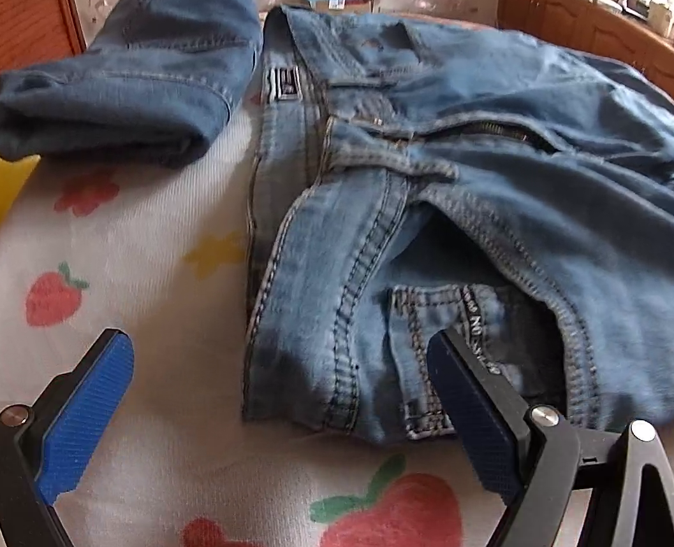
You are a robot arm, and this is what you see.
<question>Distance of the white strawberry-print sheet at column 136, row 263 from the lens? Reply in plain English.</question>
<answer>About 6.6 in from the camera.</answer>
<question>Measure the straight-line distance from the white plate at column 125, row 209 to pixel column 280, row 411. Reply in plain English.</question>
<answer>No white plate in view, so I can't say.</answer>
